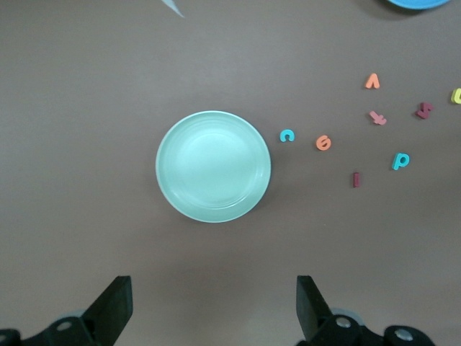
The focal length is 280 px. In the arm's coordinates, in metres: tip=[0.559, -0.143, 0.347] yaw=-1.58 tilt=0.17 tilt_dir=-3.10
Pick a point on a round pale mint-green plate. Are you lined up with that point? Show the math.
Round pale mint-green plate: pixel (213, 161)
Spot straight below the gripper: (225, 161)
Gap right in the image ≈ -0.020 m
Gap up in the image ≈ 0.000 m
Image right, in the arm's axes = (cos(yaw), sin(yaw)) = (cos(-1.58), sin(-1.58)) = (-0.009, -1.000)
Image up, in the arm's axes = (-sin(yaw), cos(yaw)) = (1.000, -0.009)
Move = gap right × image right + gap up × image up = -0.020 × (-0.009, -1.000) + 0.000 × (1.000, -0.009) = (0.000, 0.020) m
Target = tip + move = (0.559, -0.143) + (0.000, 0.020) = (0.559, -0.123) m
Length of the move = √(0.000² + 0.020²) = 0.02000 m
Lined up (within 0.02 m)? 0.02000 ≥ 0.02, so no
